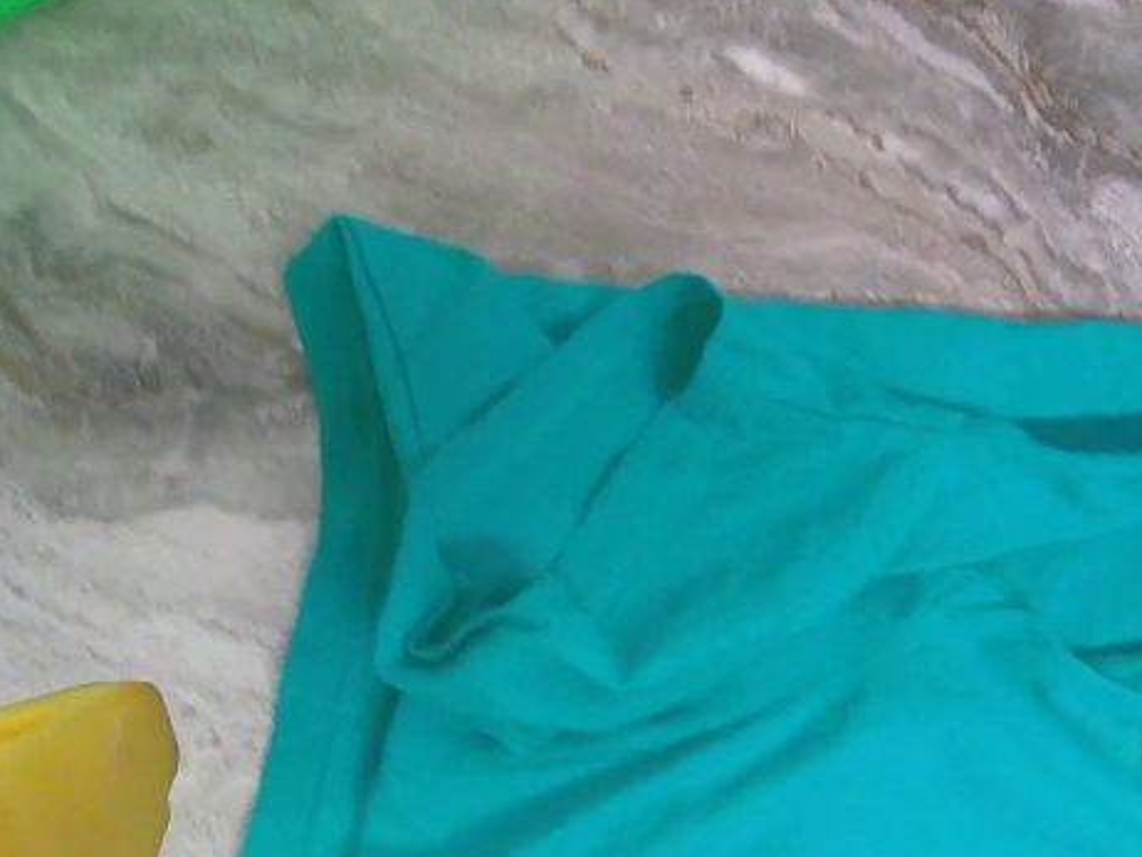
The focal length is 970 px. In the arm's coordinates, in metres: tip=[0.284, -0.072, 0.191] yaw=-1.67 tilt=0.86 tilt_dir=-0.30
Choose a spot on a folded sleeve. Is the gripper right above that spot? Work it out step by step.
Folded sleeve: at (582, 517)
Where the gripper would land: (507, 753)
Gap right in the image ≈ 0.016 m
Gap up in the image ≈ 0.060 m
Image right, in the arm's axes = (cos(yaw), sin(yaw)) = (cos(-1.67), sin(-1.67)) = (-0.099, -0.995)
Image up, in the arm's axes = (-sin(yaw), cos(yaw)) = (0.995, -0.099)
Move = gap right * image right + gap up * image up = 0.016 * (-0.099, -0.995) + 0.060 * (0.995, -0.099) = (0.058, -0.022) m
Target = tip + move = (0.284, -0.072) + (0.058, -0.022) = (0.342, -0.094) m
Distance to move = sqrt(0.058^2 + (-0.022)^2) = 0.062 m
Lined up (within 0.02 m)? 0.062 >= 0.02, so no
